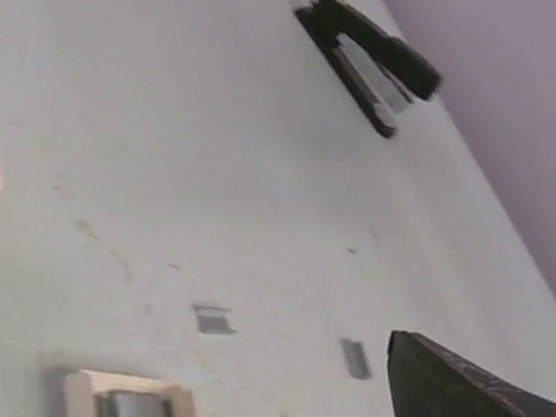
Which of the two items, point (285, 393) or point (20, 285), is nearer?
point (20, 285)

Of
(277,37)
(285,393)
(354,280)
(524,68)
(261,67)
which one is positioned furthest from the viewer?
(524,68)

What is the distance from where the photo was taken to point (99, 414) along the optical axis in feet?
0.916

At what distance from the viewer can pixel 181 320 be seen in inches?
13.88

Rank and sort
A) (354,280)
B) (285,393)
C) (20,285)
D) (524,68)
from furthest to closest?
(524,68) > (354,280) > (285,393) > (20,285)

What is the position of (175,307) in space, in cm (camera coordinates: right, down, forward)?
(-5.4, 5.2, 35.6)

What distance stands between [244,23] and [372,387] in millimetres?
322

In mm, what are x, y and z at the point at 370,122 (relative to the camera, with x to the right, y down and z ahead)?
(85, -80, 681)

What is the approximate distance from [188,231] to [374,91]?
13.47 inches

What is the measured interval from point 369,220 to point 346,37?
0.213 m

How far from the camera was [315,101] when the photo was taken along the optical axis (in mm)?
615

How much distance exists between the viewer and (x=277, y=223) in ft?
1.541

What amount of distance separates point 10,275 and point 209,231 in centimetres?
14.1

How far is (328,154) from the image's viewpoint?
57.9cm

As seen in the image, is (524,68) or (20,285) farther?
(524,68)

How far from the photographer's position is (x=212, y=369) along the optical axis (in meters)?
0.350

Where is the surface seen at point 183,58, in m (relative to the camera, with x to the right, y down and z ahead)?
(-0.068, -0.105, 0.495)

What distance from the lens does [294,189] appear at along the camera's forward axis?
20.06 inches

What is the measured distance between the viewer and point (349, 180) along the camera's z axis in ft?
1.909

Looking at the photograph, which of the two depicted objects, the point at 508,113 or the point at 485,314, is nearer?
the point at 485,314

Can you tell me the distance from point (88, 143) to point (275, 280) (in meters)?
0.143

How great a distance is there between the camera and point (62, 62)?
396mm

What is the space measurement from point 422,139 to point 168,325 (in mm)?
480
